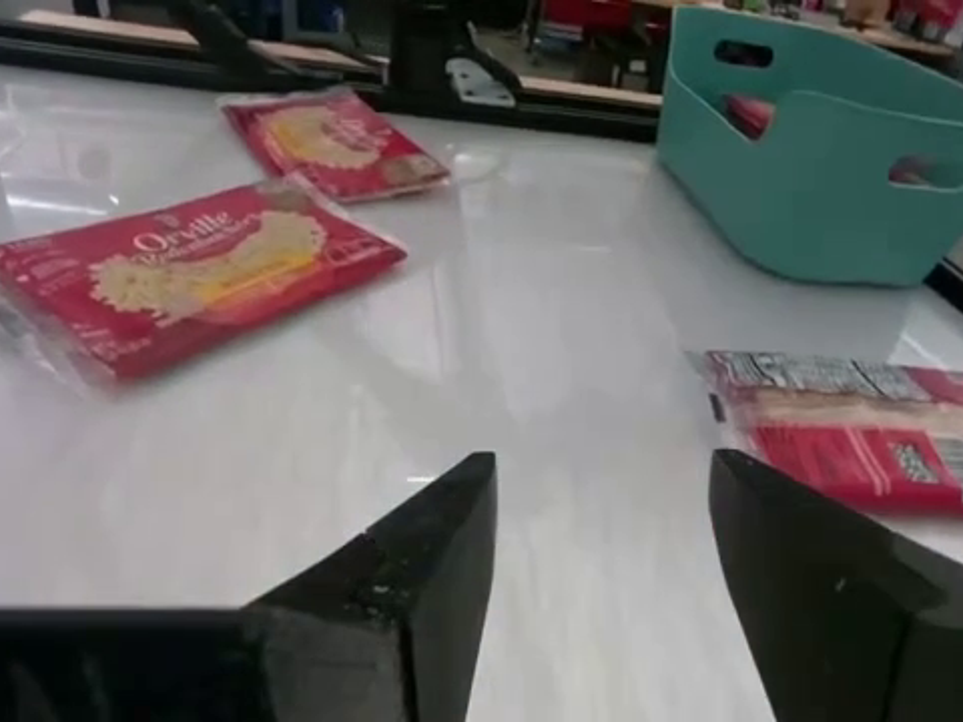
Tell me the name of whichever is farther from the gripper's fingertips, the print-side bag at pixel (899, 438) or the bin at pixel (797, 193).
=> The bin.
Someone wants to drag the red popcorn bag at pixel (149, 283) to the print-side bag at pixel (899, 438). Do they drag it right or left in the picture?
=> Right.
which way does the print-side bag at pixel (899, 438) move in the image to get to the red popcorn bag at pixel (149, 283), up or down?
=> Up.
